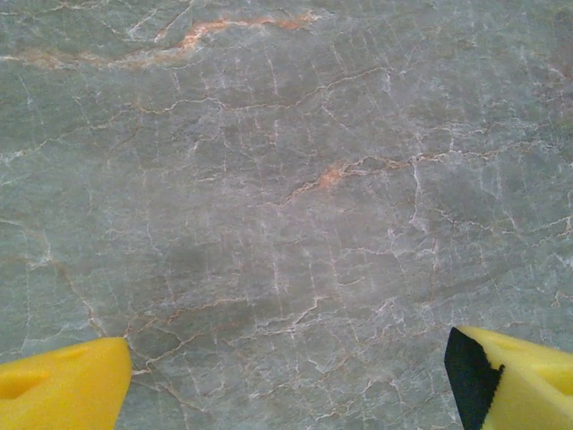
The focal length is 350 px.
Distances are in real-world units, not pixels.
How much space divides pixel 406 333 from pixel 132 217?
0.569 ft

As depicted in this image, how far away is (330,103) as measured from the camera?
0.719 feet

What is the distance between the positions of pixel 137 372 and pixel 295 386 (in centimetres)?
8.3

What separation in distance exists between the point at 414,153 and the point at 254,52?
121 millimetres

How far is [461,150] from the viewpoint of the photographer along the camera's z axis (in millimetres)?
243

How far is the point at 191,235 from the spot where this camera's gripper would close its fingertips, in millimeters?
109

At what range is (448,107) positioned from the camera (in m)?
0.245

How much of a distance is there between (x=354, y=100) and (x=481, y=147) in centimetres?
10.1

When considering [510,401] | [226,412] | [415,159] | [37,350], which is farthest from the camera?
[415,159]

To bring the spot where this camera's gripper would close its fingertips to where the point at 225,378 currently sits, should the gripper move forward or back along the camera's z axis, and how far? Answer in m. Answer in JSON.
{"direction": "forward", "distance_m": 0.090}

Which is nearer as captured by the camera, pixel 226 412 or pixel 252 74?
pixel 226 412

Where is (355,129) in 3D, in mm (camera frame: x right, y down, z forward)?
(47, -55, 222)

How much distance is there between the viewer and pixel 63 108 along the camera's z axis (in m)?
0.177

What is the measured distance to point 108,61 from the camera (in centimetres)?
18.6

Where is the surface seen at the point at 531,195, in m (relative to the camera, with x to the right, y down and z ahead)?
(0.184, -0.015, 0.257)

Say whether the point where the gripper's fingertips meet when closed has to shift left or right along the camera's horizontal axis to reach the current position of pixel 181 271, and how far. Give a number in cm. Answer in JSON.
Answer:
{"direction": "left", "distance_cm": 5.4}

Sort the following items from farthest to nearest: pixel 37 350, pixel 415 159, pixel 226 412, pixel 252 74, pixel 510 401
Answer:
pixel 415 159 > pixel 252 74 > pixel 226 412 > pixel 37 350 > pixel 510 401

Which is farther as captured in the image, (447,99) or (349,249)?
(447,99)

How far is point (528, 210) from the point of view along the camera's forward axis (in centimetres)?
25.5

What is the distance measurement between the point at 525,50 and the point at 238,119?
239 mm

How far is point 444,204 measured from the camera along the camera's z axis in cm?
23.4

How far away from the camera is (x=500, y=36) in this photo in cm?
26.7

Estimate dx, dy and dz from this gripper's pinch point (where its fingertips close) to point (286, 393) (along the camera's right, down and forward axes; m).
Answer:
(0.001, 0.063, 0.098)

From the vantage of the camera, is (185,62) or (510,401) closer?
(510,401)

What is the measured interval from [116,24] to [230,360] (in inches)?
7.50

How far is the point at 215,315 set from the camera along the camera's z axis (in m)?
0.186

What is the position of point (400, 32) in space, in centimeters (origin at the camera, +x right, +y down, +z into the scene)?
(8.2, -12.6, 24.1)
